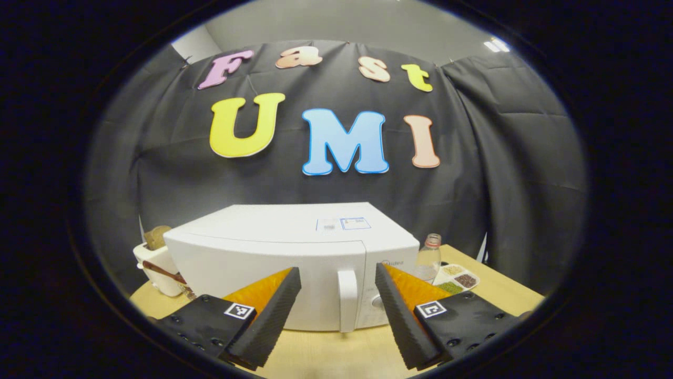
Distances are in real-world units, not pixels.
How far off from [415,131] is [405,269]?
2.439ft

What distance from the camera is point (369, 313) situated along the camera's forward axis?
0.694ft

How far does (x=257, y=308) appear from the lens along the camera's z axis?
6.8 centimetres

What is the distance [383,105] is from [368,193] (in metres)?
0.506

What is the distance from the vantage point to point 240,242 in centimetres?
19.5

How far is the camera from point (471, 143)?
72.7 cm

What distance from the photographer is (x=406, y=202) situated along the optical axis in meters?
0.693

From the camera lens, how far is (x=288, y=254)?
18.1 centimetres

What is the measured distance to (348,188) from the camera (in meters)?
0.672

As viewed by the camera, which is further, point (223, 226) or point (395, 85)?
point (395, 85)

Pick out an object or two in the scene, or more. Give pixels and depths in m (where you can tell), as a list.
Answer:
- microwave oven [273, 252]: 0.181 m
- toaster [158, 260]
- clear bottle [428, 257]

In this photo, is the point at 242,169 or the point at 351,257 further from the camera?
the point at 242,169

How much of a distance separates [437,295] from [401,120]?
82.8 centimetres

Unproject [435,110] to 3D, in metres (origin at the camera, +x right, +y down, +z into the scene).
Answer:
(0.575, -0.541, 0.742)

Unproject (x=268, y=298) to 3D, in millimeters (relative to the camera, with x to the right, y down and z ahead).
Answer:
(-45, 79, 83)

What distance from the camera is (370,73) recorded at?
0.672 m

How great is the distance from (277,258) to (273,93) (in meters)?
0.772

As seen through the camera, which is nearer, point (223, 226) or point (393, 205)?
point (223, 226)
